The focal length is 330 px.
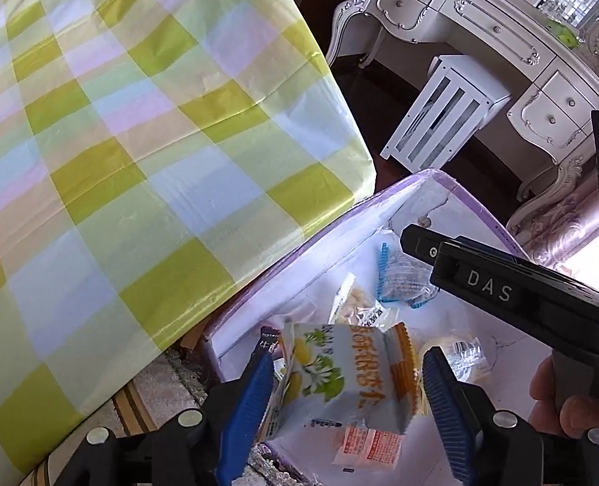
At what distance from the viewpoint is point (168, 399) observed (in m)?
0.147

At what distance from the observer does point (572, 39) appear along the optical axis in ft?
2.582

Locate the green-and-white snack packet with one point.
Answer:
[348, 378]

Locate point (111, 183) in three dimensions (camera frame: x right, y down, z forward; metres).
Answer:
(-0.124, -0.041, 0.189)

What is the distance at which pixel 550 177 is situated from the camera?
1.274m

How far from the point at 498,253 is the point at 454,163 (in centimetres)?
155.0

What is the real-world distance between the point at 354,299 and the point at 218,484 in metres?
0.285

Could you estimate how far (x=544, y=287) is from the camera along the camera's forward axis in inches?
3.34

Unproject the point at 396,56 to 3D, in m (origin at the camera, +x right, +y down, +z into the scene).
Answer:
(0.492, -1.055, 1.578)

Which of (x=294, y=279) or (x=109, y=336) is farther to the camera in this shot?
(x=294, y=279)

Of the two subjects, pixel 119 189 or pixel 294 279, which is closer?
pixel 119 189

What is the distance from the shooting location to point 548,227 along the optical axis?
0.959 meters

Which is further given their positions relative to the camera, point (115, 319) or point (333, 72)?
point (333, 72)

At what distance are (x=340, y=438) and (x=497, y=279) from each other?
0.206m

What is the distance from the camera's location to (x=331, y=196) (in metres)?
0.236

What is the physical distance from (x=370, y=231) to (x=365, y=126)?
3.752 ft

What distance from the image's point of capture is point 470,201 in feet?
1.093

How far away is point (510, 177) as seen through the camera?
1.476 m
